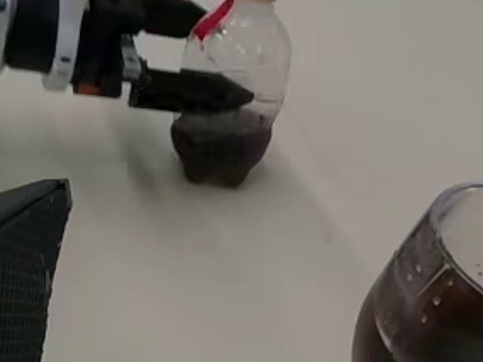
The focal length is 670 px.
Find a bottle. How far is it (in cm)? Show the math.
Location: (241, 43)
Endpoints: (183, 61), (286, 78)
Apparent size = sqrt((286 - 183)^2 + (78 - 61)^2) = 104 px
Actual size: about 6.4 cm
Depth = focal length * actual size / apparent size = 670 * 6.4 / 104 = 41.2 cm
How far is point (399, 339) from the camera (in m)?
0.19
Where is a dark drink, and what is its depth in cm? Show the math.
Location: (222, 144)
Endpoints: (175, 148), (265, 148)
Apparent size = 265 - 175 = 90 px
Actual size: about 5.8 cm
Depth = focal length * actual size / apparent size = 670 * 5.8 / 90 = 43.2 cm
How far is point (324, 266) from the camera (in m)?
0.40
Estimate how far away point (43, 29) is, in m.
0.35
